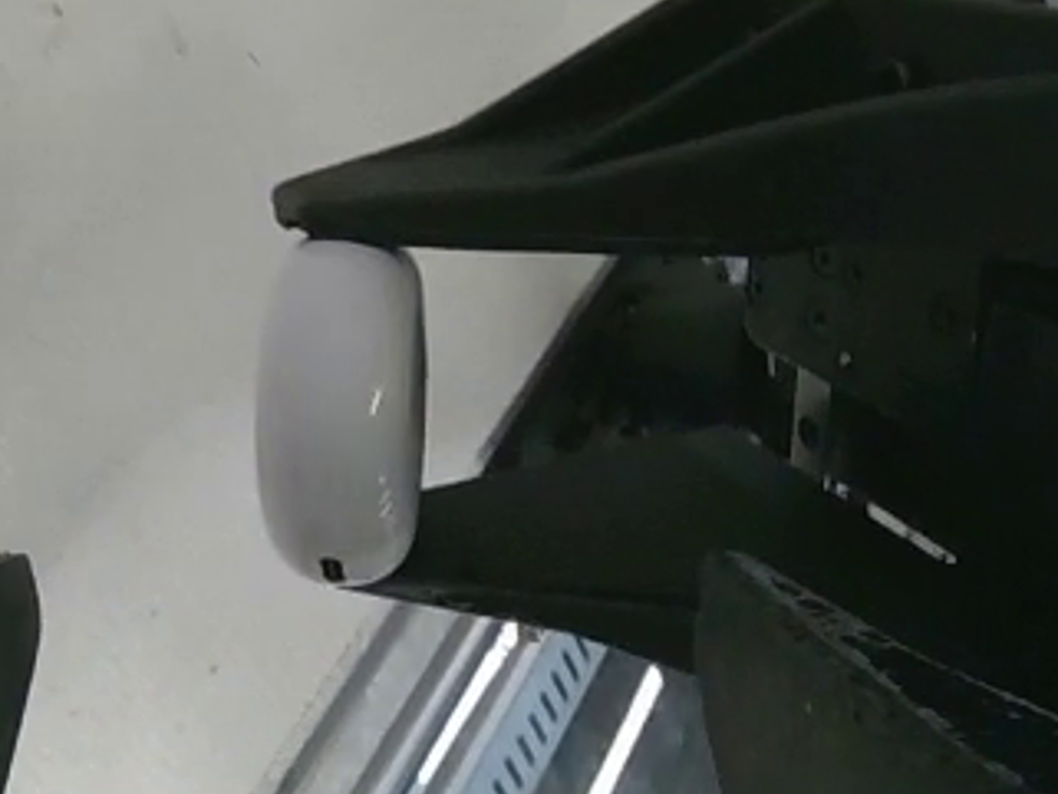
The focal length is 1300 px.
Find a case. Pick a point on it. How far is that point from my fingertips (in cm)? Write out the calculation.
Where the fingertips would meet: pixel (354, 574), depth ≈ 14.9 cm
Case: pixel (341, 406), depth ≈ 16.0 cm
Ahead = object depth − fingertip depth = 16.0 − 14.9 = 1.1 cm
Right of the fingertips ≈ -0.2 cm
Down from the fingertips ≈ -1.9 cm
Distance = √(ahead² + right² + down²) = √(1.1² + (-0.2)² + (-1.9)²) = 2.2 cm
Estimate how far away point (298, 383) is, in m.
0.161
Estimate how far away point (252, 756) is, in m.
0.390
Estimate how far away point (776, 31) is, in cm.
16.9
